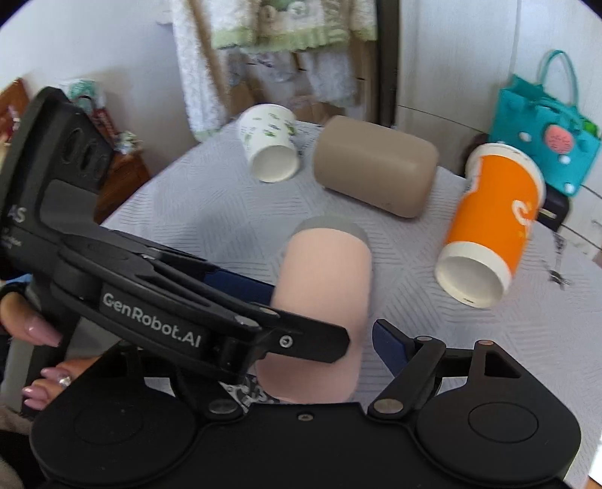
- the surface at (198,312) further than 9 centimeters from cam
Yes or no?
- No
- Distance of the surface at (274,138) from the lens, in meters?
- 0.266 meters from the camera.
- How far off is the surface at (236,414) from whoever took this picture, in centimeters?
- 5.4 centimeters or so.
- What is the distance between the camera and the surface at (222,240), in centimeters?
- Looks like 26.0 centimeters.
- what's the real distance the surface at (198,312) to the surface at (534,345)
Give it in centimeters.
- The distance is about 24.7 centimeters.
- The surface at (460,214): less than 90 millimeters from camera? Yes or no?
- No
